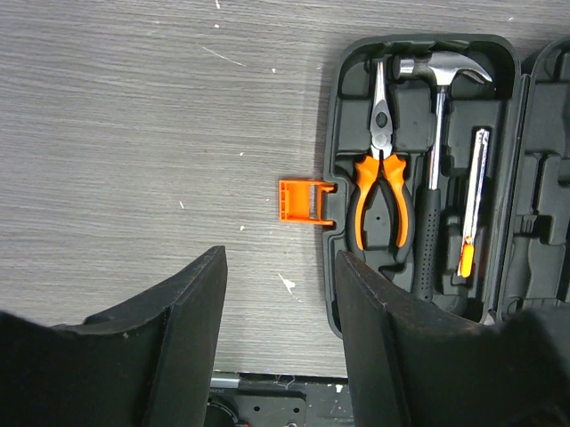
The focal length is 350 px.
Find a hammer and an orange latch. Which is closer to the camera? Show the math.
Hammer: pixel (435, 142), depth ~ 27.6 cm
Orange latch: pixel (301, 200), depth ~ 30.4 cm
Compare the depths: 27.6 < 30.4
Closer to the camera: hammer
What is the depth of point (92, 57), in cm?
27.7
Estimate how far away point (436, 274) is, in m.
0.309
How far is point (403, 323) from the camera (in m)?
0.069
